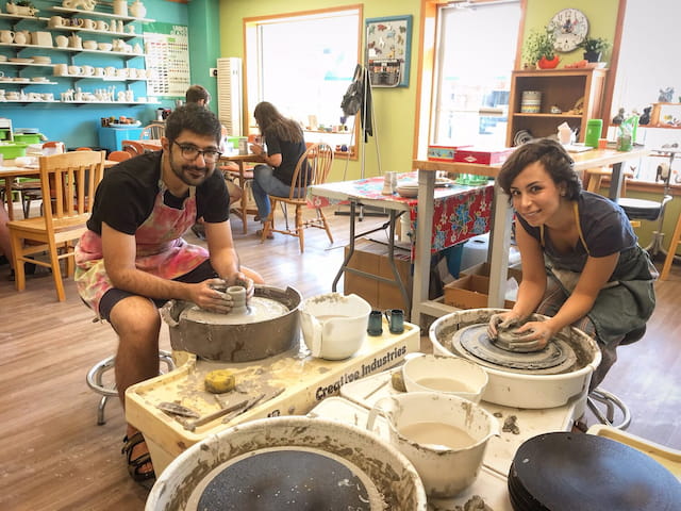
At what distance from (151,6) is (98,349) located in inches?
233

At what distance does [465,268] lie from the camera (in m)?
3.48

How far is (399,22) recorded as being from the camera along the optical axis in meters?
5.62

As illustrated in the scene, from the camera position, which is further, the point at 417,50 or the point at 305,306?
the point at 417,50

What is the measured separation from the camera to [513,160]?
148cm

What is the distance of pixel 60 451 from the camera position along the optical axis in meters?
1.85

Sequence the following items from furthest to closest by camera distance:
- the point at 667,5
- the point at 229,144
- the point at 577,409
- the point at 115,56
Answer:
the point at 115,56 > the point at 229,144 > the point at 667,5 > the point at 577,409

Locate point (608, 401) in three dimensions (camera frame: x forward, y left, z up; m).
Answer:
(2.10, -1.05, -0.57)

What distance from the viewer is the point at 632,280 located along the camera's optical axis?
169cm

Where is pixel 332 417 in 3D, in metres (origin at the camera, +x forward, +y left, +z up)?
(1.04, 0.02, -0.32)

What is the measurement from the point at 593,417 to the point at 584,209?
1017 mm

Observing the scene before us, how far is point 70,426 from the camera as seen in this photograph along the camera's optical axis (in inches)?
78.8

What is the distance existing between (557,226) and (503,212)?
73 cm

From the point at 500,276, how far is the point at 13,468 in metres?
2.04

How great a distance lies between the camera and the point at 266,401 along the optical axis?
109 centimetres

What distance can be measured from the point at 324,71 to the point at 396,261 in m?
4.44

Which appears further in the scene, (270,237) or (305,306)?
(270,237)

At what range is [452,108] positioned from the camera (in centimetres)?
581

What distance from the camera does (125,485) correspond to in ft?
5.57

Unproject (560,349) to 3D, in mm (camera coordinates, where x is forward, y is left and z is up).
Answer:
(1286, -528, -226)

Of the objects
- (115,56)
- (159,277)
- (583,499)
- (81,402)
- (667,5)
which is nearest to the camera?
(583,499)

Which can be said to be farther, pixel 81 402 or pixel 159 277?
pixel 81 402

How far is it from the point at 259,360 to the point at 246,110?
22.1ft
